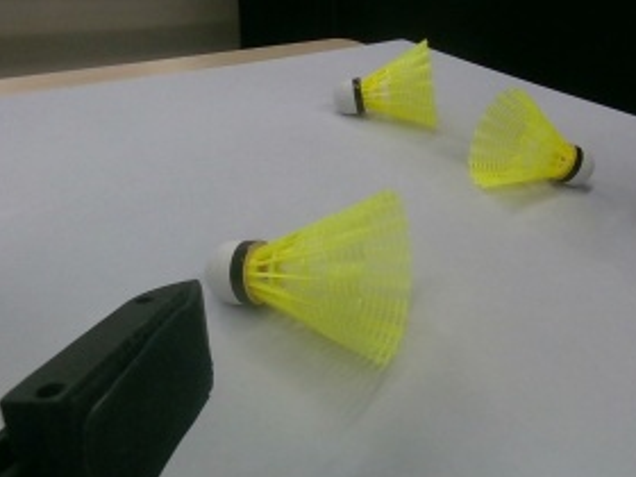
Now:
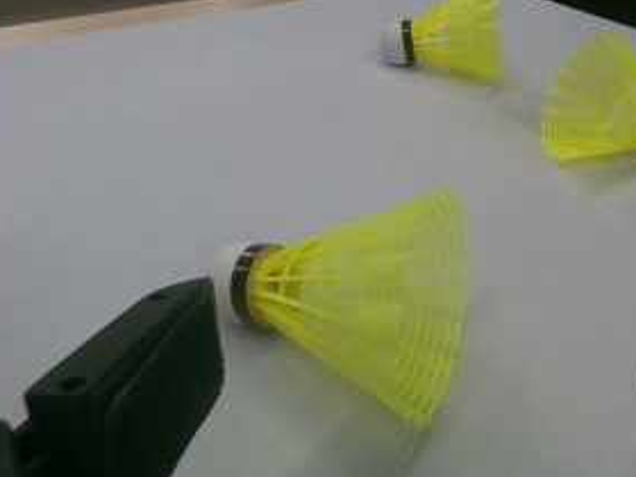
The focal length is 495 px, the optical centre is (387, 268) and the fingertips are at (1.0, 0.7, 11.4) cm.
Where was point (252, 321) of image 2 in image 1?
[248, 300]
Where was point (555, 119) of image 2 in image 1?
[479, 155]
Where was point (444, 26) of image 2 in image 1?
[387, 83]
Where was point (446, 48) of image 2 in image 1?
[390, 101]
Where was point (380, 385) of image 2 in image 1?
[346, 344]
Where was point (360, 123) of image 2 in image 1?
[320, 160]
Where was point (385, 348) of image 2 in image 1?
[349, 318]
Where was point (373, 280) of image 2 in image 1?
[338, 265]
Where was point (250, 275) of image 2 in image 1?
[246, 262]
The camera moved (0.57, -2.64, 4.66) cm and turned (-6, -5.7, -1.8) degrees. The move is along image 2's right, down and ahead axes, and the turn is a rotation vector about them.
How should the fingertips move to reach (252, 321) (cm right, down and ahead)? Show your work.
Same point in image 1: (248, 300)
Lens distortion: small
Without the rotation = (248, 300) rotated by (6, 5.7, 1.8) degrees = (300, 244)
Parallax in y = 244 - 321 = -77 px
Pixels from centre = 244 - 268 = -24 px
Depth = (focal length * move down - pixels from centre * move ahead) / parallax = (495 * (-2.64) - (-24) * 4.66) / (-77) = (-1306.8 - (-111.84)) / (-77) = -1194.96 / (-77) = 15.5 cm
Right of the camera = (x - centre x) * depth / focal length = (252 - 387) * 15.5 / 495 = -4.2 cm
Down from the camera = (y - centre y) * depth / focal length = (321 - 268) * 15.5 / 495 = 1.7 cm
Offset = (right, down, depth) - fingertips = (-4.2, 1.7, 15.5) - (1.0, 0.7, 11.4) = (-5.2, 1.0, 4.1) cm
Would closing now pinch that exact spot? no
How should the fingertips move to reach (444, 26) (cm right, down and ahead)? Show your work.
Same point in image 1: (387, 83)
Lens distortion: small
Without the rotation = (387, 83) rotated by (6, 5.7, 1.8) degrees = (445, 21)
Parallax in y = 21 - 26 = -5 px, too small to triangulate
Depth by eye ≈ 31.4 cm
Right of the camera = (x - centre x) * depth / focal length = (444 - 387) * 31.4 / 495 = 3.6 cm
Down from the camera = (y - centre y) * depth / focal length = (26 - 268) * 31.4 / 495 = -15.4 cm
Offset = (right, down, depth) - fingertips = (3.6, -15.4, 31.4) - (1.0, 0.7, 11.4) = (2.6, -16.1, 20.0) cm
Would closing now pinch that exact spot? no
